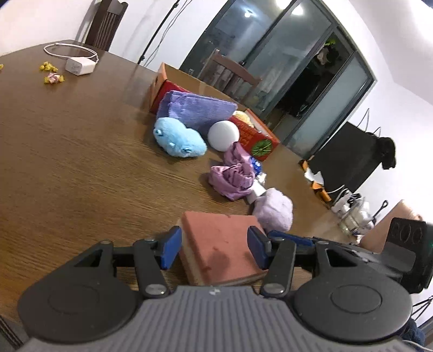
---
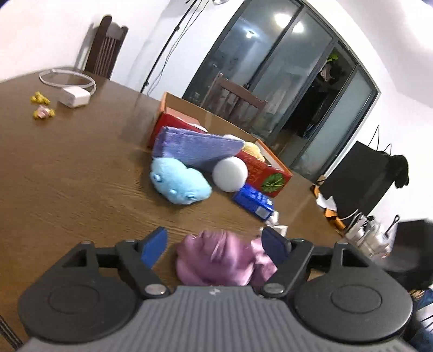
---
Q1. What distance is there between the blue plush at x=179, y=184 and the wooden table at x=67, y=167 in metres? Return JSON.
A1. {"estimate_m": 0.14}

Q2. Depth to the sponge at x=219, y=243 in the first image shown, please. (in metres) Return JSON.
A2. {"estimate_m": 0.16}

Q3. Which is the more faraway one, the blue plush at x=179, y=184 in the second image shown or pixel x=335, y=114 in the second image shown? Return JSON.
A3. {"estimate": "pixel x=335, y=114 in the second image shown"}

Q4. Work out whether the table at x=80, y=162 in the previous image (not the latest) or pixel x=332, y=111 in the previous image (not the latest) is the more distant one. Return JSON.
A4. {"estimate": "pixel x=332, y=111 in the previous image (not the latest)"}

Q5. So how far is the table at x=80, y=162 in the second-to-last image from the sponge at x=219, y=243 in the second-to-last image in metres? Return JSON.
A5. {"estimate_m": 0.16}

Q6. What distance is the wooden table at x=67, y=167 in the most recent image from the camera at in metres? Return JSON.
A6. {"estimate_m": 0.20}

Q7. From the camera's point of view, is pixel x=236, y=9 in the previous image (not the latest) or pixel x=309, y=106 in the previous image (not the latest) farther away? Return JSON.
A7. {"estimate": "pixel x=309, y=106 in the previous image (not the latest)"}

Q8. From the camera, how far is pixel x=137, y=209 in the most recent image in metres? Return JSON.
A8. {"estimate_m": 0.22}

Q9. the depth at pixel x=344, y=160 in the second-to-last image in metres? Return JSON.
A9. {"estimate_m": 0.73}

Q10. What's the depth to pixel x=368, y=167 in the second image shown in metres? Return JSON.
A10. {"estimate_m": 0.64}

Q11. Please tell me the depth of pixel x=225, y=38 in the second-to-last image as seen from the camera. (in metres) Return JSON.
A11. {"estimate_m": 1.74}

